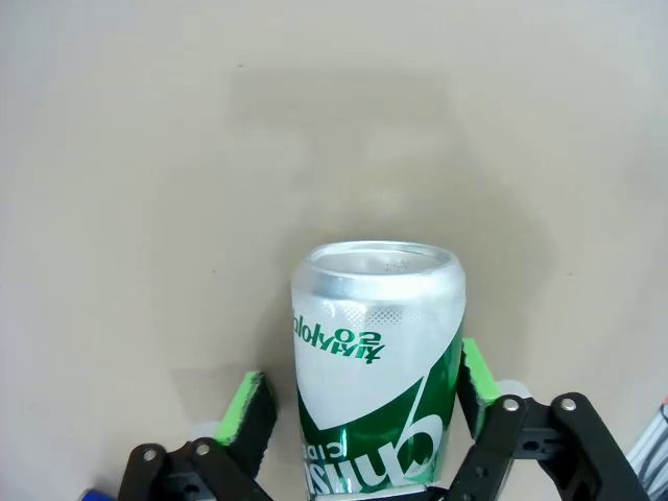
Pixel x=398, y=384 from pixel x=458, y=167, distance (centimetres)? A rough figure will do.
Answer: The distance is about 8 cm.
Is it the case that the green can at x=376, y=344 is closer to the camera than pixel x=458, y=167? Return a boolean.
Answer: true
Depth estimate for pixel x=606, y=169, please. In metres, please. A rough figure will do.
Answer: The depth is 0.13 m.
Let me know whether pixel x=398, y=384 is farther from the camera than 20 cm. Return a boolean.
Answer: false
